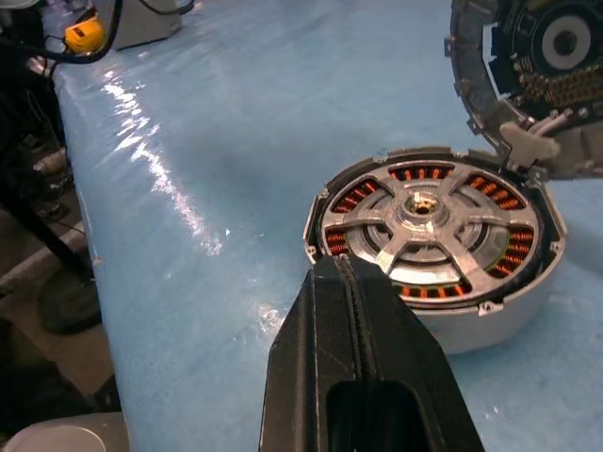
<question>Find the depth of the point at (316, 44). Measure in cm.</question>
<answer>~41.6 cm</answer>
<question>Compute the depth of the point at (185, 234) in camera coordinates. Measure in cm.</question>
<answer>~22.8 cm</answer>
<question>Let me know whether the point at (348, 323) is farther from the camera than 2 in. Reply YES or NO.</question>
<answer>YES</answer>
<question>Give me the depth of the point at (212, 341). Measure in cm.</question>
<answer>~17.0 cm</answer>
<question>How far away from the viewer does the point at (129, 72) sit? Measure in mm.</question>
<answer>~495 mm</answer>
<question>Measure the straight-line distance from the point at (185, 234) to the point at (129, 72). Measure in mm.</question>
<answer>~374 mm</answer>
